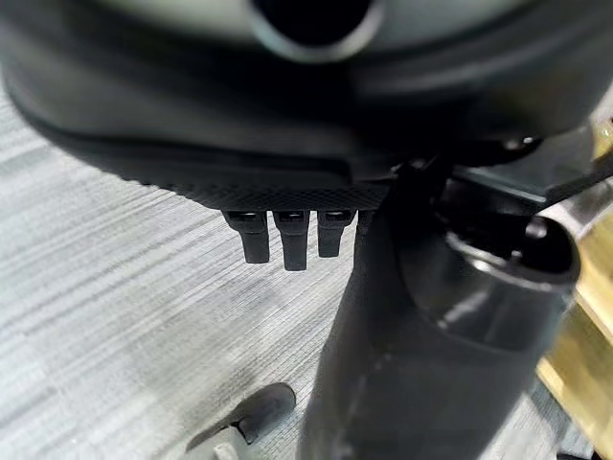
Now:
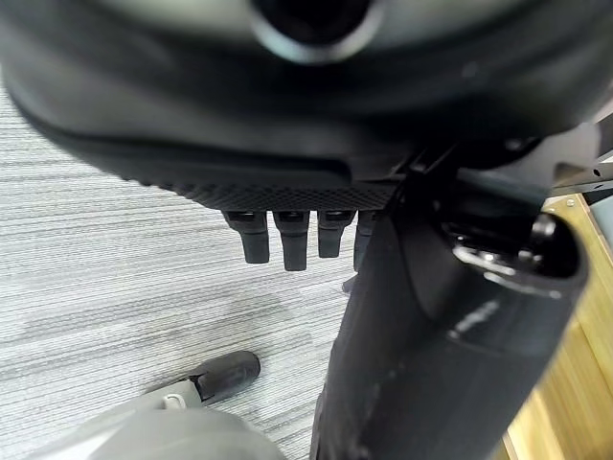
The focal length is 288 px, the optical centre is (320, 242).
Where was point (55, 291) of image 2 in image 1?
[204, 384]
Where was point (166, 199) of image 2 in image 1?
hidden
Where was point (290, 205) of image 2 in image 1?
on the gripper
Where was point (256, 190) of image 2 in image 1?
on the gripper
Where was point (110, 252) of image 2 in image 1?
[231, 329]
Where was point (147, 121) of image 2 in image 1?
on the gripper
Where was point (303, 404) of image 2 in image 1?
hidden
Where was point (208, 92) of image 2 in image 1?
on the gripper
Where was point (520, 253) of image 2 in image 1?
on the gripper
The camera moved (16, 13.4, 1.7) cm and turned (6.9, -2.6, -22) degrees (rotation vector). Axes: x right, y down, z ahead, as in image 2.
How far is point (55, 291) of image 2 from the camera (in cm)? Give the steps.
In image 1: (204, 384)
Lens distortion: small
With the camera's turn undone = (204, 384) rotated by (-6.9, 2.6, 22) degrees = (160, 370)
Disparity in x = 160 - 55 = 105 px
Pixels from centre = 160 - 320 = -160 px
Depth = (focal length · move right - pixels from centre · move ahead) / disparity = (288 · 16 - (-160) · 1.7) / 105 = (4608 - (-272)) / 105 = 4880 / 105 = 46.5 cm
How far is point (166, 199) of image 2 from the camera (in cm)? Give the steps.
In image 1: hidden, so can't triangulate
Depth by eye ≈ 53.5 cm
